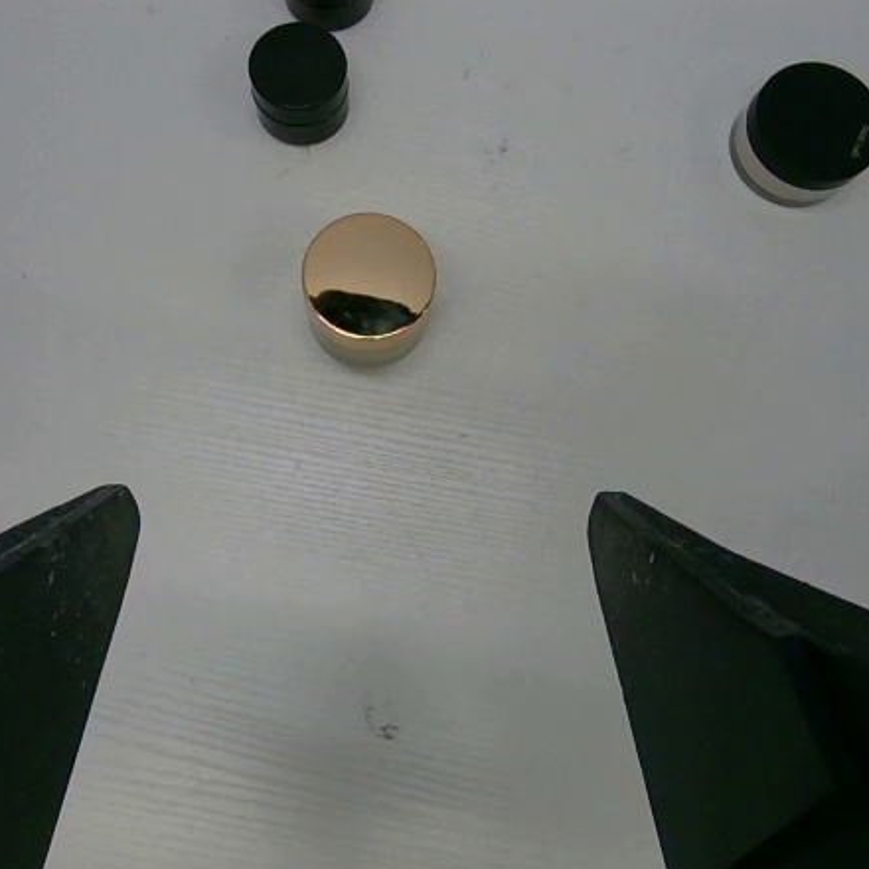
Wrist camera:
narrower than 2cm, the black jar at pixel (299,81)? (Y/N)
Answer: N
Is the width of the compact at pixel (370,287) above 10cm? (Y/N)
Answer: N
Distance between the black jar at pixel (299,81) and the pale jar at pixel (808,129) please
Use centimeters.
Answer: approximately 23.4cm
What distance separates the pale jar at pixel (808,129) from the camera (centimeters)?
Answer: approximately 35.2cm
What depth would a depth sensor at the camera report for the compact at pixel (370,287) (centimeters)?
Answer: approximately 30.9cm
